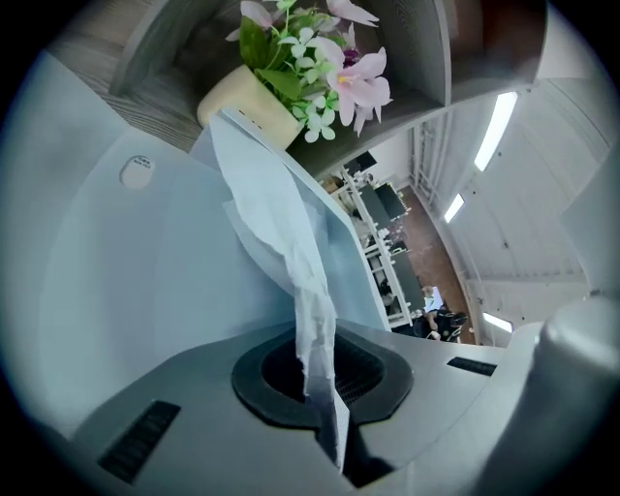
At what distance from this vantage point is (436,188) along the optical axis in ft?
10.586

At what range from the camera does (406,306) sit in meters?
1.707

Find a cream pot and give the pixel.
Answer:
[250,108]

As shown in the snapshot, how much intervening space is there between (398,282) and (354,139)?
2.101 meters

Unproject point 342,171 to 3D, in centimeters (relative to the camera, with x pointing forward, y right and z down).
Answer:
(261.0, 55.5, -146.5)

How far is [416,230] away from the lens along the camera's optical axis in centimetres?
410.3

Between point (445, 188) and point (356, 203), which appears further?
point (445, 188)

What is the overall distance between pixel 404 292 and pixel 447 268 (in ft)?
10.518

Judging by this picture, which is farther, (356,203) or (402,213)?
(356,203)

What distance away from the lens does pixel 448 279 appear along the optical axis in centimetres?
339.8

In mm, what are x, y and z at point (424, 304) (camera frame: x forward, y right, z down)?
(1627, 1492, 760)

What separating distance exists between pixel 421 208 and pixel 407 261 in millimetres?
3493

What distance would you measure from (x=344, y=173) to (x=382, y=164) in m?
1.822

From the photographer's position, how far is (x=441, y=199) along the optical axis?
3214 mm

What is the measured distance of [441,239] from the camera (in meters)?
3.660

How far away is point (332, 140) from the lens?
181 mm

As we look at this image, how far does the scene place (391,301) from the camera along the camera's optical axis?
7.335 ft

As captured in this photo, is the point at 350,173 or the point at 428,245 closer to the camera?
the point at 350,173
